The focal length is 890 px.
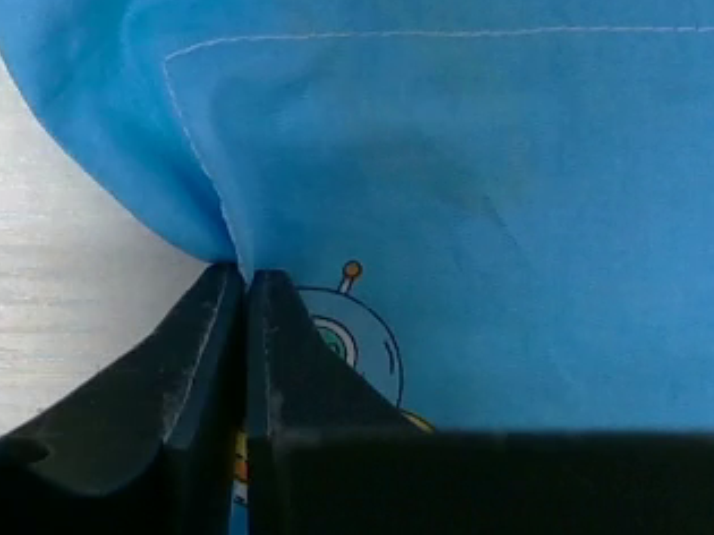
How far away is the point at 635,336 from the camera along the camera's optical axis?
0.15 m

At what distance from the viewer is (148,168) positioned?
13.8 cm

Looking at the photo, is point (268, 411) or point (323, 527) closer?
point (323, 527)

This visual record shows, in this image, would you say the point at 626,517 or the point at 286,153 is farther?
the point at 286,153

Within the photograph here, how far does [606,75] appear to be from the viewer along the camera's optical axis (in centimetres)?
14.1

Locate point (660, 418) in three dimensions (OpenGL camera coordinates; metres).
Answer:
(0.051, -0.025, -0.157)

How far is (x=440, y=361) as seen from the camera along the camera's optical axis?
5.95 inches

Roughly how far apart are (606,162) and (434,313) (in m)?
0.04

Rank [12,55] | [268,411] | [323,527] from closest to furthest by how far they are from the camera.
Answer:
[323,527] < [268,411] < [12,55]

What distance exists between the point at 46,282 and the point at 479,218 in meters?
0.07

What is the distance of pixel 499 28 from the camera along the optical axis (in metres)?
0.14

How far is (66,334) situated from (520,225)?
7.7 cm

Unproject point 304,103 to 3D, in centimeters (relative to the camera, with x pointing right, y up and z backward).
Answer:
(-0.8, 2.6, -13.7)

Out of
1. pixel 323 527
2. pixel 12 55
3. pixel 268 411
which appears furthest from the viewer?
pixel 12 55

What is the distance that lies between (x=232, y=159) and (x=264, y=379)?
0.05 metres

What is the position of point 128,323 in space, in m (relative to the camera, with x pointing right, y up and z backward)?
(-0.038, -0.009, -0.147)

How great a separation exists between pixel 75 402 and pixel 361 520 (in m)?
0.06

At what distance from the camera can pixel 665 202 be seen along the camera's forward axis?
0.15 meters

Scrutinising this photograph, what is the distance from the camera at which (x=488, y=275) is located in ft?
0.49

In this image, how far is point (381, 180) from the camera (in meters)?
0.14

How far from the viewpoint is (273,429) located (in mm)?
80

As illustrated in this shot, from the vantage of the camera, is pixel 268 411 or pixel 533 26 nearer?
pixel 268 411

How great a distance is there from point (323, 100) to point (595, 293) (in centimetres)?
5.5
